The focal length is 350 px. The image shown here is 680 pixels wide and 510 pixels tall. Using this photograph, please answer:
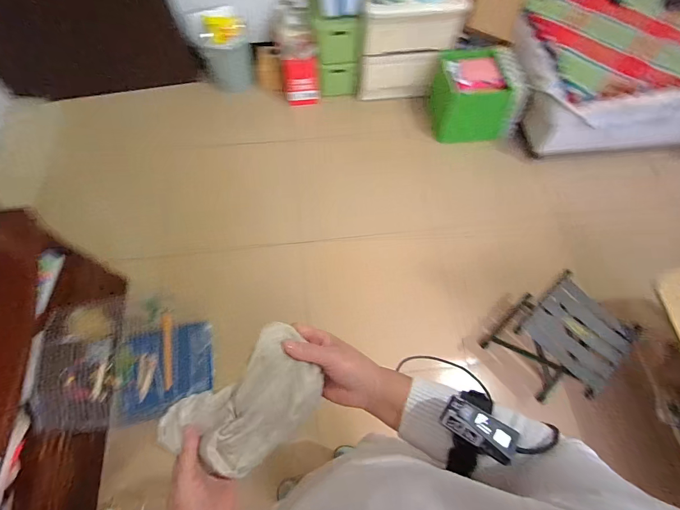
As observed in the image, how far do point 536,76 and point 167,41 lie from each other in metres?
1.77

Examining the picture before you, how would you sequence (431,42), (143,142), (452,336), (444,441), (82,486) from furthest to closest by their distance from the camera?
1. (143,142)
2. (431,42)
3. (452,336)
4. (82,486)
5. (444,441)

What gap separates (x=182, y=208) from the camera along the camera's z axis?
1795 mm

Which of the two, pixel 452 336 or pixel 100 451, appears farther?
pixel 452 336

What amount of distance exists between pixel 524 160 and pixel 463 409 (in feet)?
5.66

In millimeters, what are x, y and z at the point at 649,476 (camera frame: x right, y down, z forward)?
(980, 698, 1094)

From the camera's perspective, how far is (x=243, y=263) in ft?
5.09

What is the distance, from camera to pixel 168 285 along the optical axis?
58.70 inches

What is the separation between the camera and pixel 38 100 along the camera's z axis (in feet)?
5.74

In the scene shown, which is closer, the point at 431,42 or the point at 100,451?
the point at 100,451

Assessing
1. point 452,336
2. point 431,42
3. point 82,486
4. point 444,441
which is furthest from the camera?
point 431,42

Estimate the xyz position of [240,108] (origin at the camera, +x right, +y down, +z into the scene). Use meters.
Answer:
(-0.566, -0.836, 1.980)

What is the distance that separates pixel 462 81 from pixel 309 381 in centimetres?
161.8

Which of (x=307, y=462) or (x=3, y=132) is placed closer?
(x=307, y=462)

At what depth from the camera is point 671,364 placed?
1.08 meters

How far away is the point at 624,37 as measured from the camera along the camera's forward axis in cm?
132.9

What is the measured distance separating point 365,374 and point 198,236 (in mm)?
1546

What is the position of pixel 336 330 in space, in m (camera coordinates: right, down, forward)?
(-0.013, 0.327, 1.499)

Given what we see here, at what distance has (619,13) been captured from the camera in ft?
5.10

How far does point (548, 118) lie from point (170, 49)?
1879mm

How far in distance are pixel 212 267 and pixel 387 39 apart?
1.31 meters

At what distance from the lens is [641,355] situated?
3.551 feet

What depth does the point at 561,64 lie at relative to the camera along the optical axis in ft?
4.44
